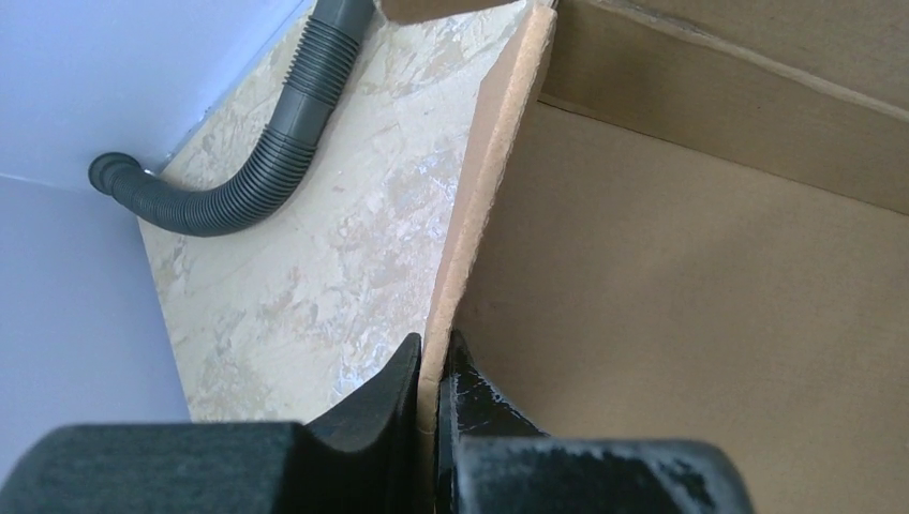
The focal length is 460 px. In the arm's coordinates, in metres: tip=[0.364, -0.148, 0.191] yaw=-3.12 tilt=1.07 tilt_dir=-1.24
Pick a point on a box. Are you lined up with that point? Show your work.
Box: at (670, 293)
Going straight down, the gripper lands at: (576, 333)
Offset right in the picture ≈ 0.065 m
Offset up in the picture ≈ 0.016 m
Picture right, in the arm's axes = (cos(yaw), sin(yaw)) = (cos(-3.12), sin(-3.12)) = (-1.000, -0.022)
Picture up, in the arm's axes = (-sin(yaw), cos(yaw)) = (0.022, -1.000)
Move = offset right × picture right + offset up × picture up = 0.065 × (-1.000, -0.022) + 0.016 × (0.022, -1.000) = (-0.065, -0.017) m
New position = tip + move = (0.364, -0.148) + (-0.065, -0.017) = (0.299, -0.165) m
Length of the move = √((-0.065)² + (-0.017)²) = 0.067 m
Lined up (within 0.02 m)? 0.067 ≥ 0.02, so no
